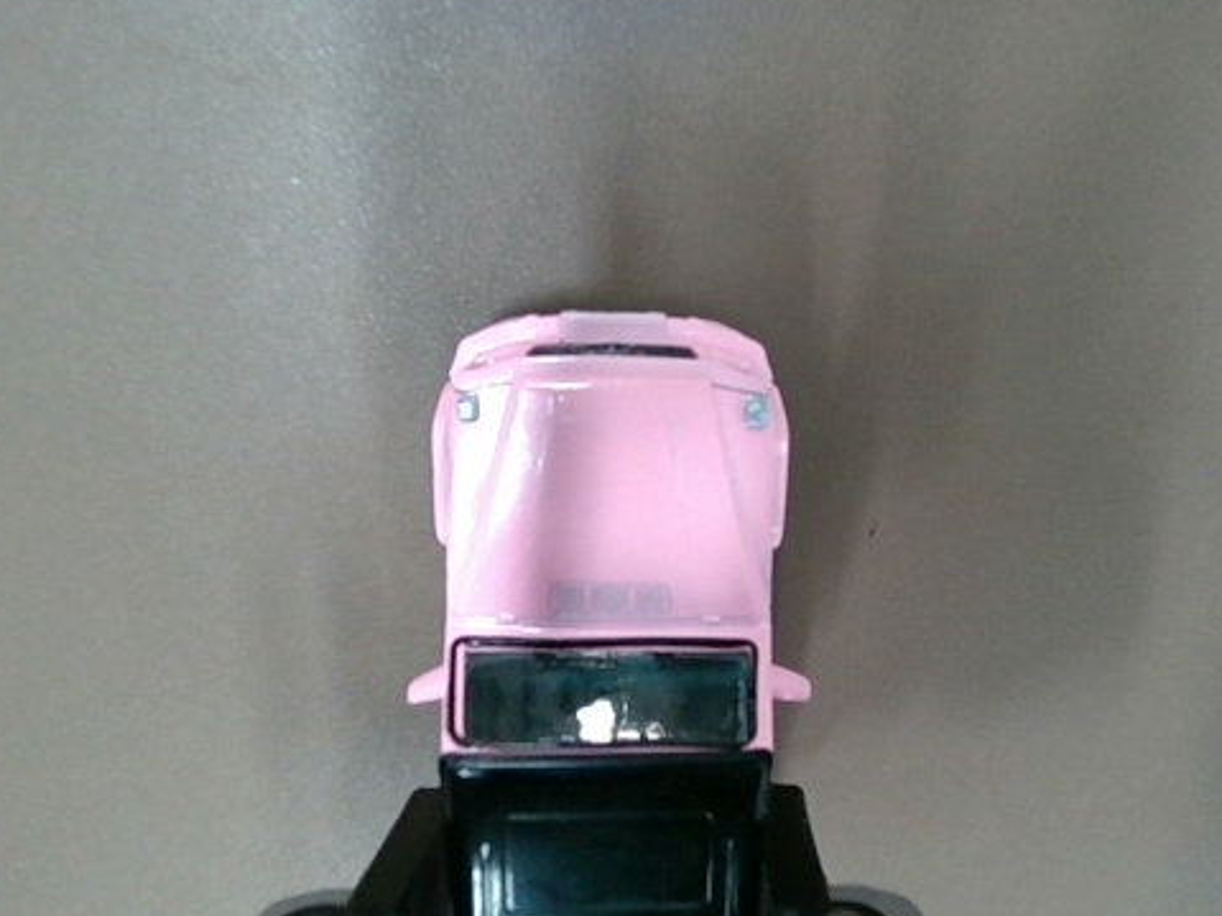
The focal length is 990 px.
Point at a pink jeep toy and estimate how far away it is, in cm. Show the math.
Position in the image: (611, 445)
Edges: (600, 314), (609, 748)
Span in pixels = sqrt((609 - 600)^2 + (748 - 314)^2) = 434 px
Real span ≈ 5.8 cm
Depth = focal length * real span / span in pixels = 990 * 5.8 / 434 = 13.2 cm
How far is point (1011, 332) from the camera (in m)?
0.163
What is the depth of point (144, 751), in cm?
17.6
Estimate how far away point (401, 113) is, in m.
0.147
